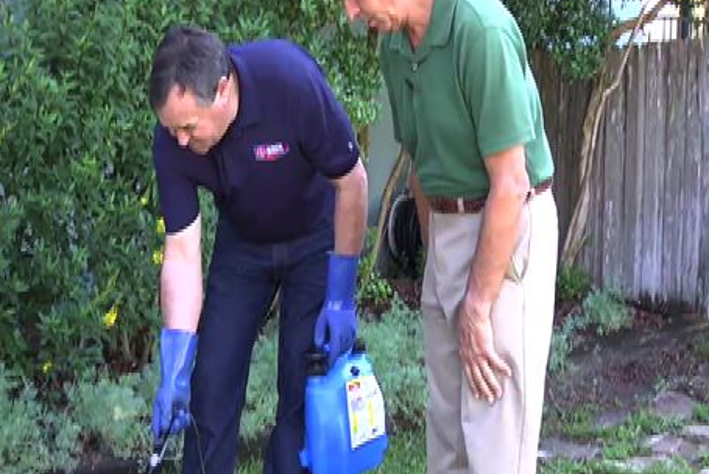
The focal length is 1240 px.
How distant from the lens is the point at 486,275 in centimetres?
318

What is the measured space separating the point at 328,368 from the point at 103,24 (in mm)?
2085

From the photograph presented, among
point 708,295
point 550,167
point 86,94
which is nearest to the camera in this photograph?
point 550,167

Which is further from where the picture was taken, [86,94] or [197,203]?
[86,94]

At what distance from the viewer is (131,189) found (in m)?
5.32

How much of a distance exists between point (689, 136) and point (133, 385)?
4745 millimetres

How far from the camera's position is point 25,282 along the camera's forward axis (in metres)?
4.91

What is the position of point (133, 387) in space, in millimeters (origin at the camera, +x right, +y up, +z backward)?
(-952, -647, -5308)

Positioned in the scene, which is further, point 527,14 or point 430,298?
point 527,14

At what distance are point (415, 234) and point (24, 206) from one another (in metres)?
4.35

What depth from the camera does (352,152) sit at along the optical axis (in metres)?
3.79

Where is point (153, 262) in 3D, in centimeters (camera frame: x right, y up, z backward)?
(-86, -11, -526)

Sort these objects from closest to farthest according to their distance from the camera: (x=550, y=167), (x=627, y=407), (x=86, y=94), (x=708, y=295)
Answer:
1. (x=550, y=167)
2. (x=86, y=94)
3. (x=627, y=407)
4. (x=708, y=295)

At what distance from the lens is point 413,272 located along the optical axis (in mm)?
8934

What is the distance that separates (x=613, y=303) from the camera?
8370 mm

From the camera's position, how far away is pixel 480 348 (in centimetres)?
322

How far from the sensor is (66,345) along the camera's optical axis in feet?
16.6

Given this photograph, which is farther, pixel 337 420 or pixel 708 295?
pixel 708 295

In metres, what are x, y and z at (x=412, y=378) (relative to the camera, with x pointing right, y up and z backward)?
(0.27, -0.67, -5.94)

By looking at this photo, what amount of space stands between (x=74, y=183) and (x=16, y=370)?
2.57ft

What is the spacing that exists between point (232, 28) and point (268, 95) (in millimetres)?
1983

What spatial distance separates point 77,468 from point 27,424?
25 cm

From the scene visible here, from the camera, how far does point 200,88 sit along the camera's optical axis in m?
3.40
